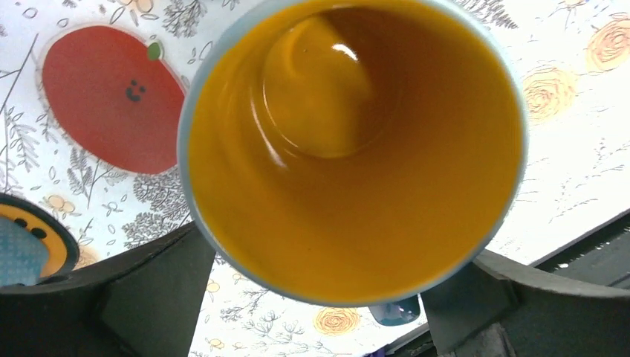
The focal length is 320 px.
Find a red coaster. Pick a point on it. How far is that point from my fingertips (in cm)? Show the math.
Where the fingertips would meet: at (311, 222), depth: about 14.9 cm
Red coaster: at (112, 88), depth: about 17.7 cm
Forward = object depth - fingertip depth = 17.7 - 14.9 = 2.8 cm
Right of the fingertips: about -11.2 cm
Down from the fingertips: about -7.1 cm
Distance = sqrt(forward^2 + right^2 + down^2) = sqrt(2.8^2 + (-11.2)^2 + (-7.1)^2) = 13.6 cm
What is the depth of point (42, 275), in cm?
22.3
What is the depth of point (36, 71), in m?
0.173
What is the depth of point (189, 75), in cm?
17.5
